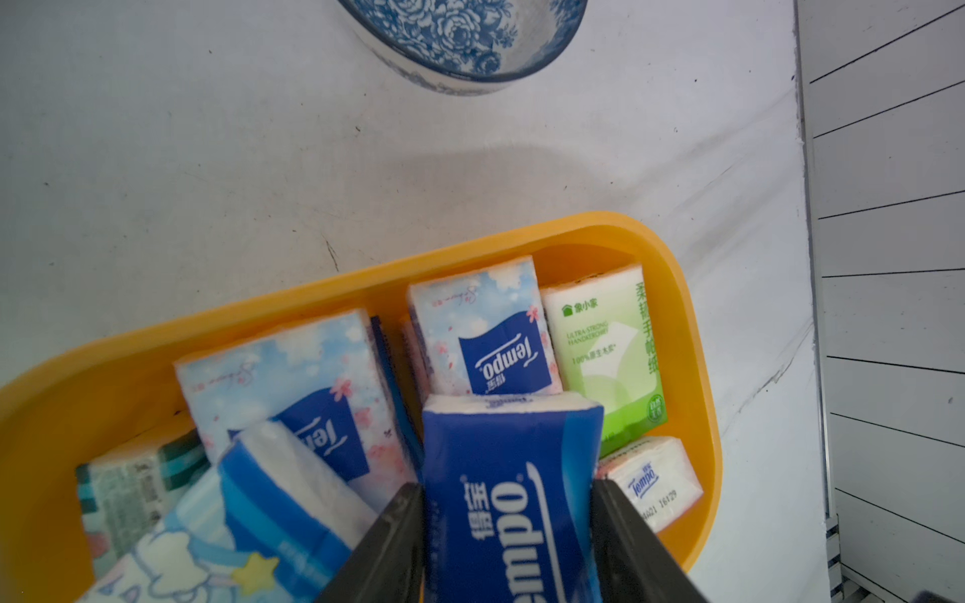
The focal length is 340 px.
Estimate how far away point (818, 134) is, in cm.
31.8
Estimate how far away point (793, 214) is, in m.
0.281
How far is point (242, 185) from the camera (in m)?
0.140
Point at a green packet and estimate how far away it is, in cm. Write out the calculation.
Location: (598, 315)
Edge pixels: (590, 277), (629, 442)
Size in the image = √((629 − 590)² + (442 − 277)²) = 170 px
True size ≈ 6.9 cm
Depth = focal length × true size / size in the image = 340 × 6.9 / 170 = 13.8 cm
